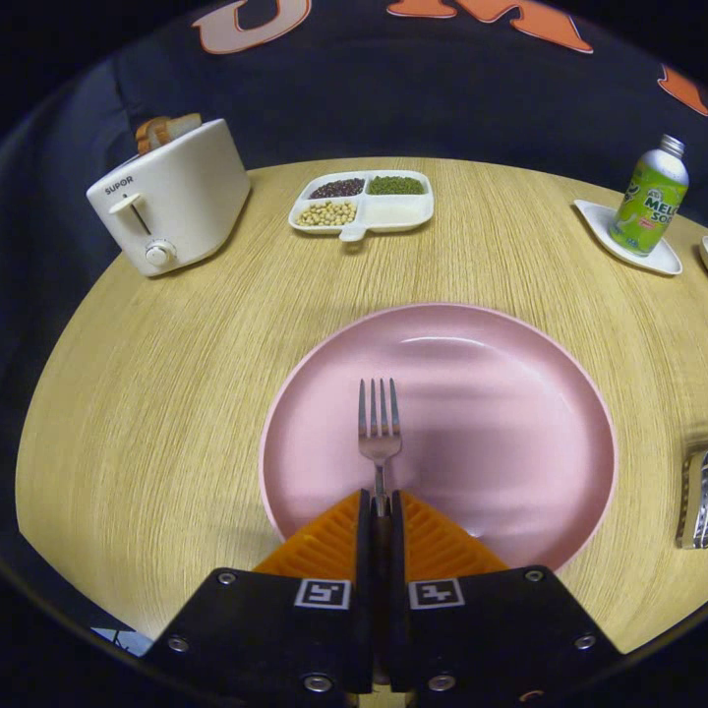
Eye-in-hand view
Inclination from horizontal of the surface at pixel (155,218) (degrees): 89 degrees
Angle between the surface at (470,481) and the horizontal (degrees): 1 degree
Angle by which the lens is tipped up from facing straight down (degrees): 31 degrees
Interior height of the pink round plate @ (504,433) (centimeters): 2 cm
